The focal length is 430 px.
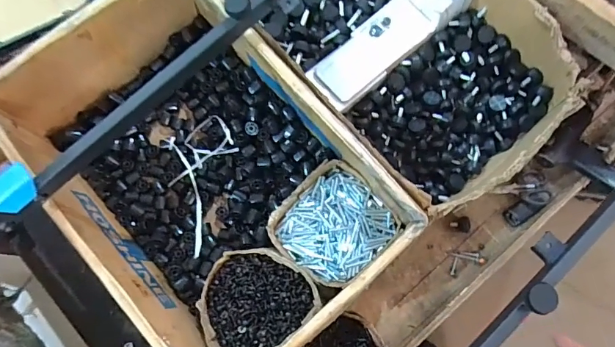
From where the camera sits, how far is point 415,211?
1.697 feet

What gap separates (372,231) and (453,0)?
0.384 meters

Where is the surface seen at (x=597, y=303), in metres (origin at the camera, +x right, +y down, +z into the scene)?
(1.061, 0.475, 1.480)

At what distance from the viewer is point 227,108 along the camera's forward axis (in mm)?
717

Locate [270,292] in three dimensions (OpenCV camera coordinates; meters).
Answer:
(-0.052, 0.172, 0.609)

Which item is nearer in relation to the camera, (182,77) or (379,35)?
(182,77)

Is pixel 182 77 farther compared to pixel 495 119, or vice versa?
pixel 495 119

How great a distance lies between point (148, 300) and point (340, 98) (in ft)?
1.286

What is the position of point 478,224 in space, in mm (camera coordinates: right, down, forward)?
(298, 90, 725)

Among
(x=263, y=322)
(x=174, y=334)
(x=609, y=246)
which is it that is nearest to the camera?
(x=174, y=334)

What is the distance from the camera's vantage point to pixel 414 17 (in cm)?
70.4

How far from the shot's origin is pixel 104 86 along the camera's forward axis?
737 millimetres

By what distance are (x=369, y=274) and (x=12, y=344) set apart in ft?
1.435

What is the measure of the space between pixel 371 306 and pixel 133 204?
41.5 centimetres

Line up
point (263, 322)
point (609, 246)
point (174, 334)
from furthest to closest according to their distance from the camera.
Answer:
point (609, 246) → point (263, 322) → point (174, 334)

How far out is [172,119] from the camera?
74.0cm

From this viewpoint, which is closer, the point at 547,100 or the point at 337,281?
the point at 337,281

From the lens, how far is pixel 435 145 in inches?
27.64

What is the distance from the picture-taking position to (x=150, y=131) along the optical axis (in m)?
0.742

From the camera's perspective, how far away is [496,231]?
0.720m

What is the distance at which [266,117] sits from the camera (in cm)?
69.9

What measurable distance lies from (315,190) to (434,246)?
9.46 inches

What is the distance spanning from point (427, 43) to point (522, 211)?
0.332m
